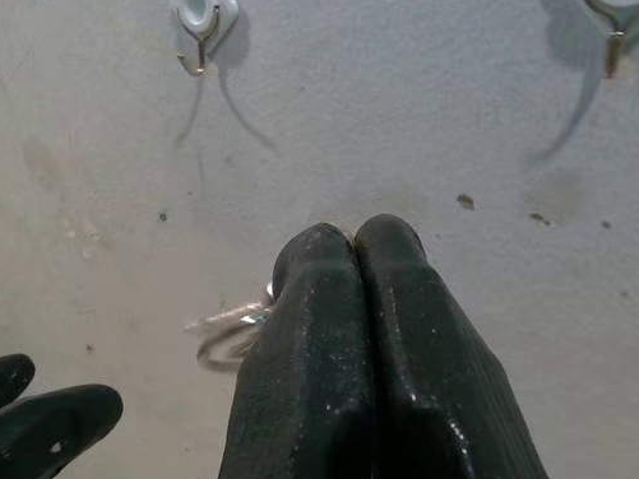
Q1. Given point (486,191) and point (605,111), return the one farther from the camera.
A1. point (486,191)

Q2. Guess how far point (573,301) is from the lens. [inches]
A2. 8.6

Q3. Estimate how far from the lens point (156,260) is. [inches]
A3. 15.7

Q4. How far is point (318,186) away from point (573,301) (inches)?
A4. 5.3

